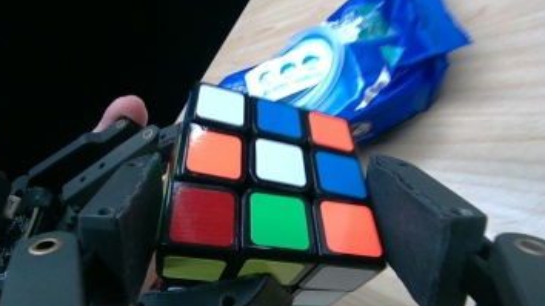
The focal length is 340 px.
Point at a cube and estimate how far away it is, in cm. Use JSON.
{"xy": [273, 163], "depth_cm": 9.6}
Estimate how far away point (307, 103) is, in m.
0.24
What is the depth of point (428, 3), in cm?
22.3
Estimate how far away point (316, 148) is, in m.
0.11
